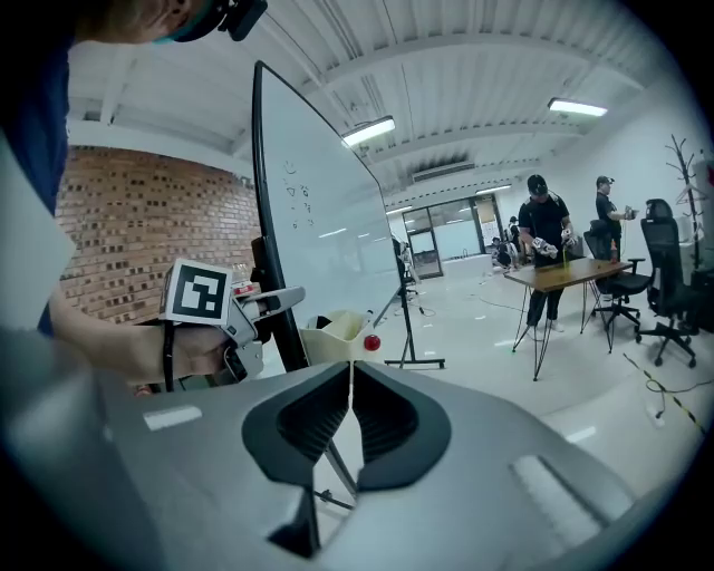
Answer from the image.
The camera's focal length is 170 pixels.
Relative to pixel (408, 133), pixel (378, 162) is further back by 0.4 m.
The straight-line distance between pixel (219, 359) and pixel (493, 166) is 4.8 m.
The direct distance between pixel (229, 378) and pixel (385, 127) works out to 2.0 m.
Of pixel (385, 127) and pixel (229, 378), the more distant from the viewpoint is pixel (385, 127).
From the camera's viewpoint, the closer of pixel (493, 166) and pixel (398, 144) is pixel (398, 144).
